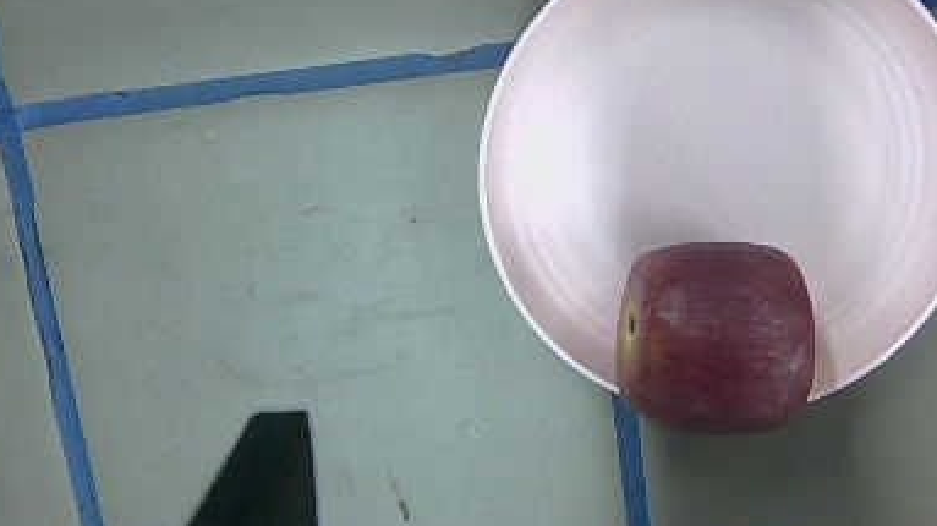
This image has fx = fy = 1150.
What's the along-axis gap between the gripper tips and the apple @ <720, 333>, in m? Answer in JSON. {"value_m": 0.236}
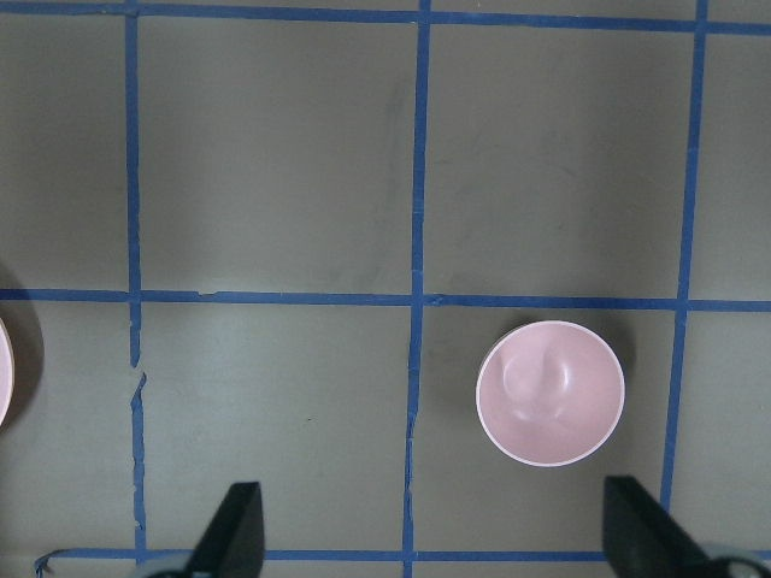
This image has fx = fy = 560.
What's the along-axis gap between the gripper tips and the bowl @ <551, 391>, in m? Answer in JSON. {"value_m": 0.332}
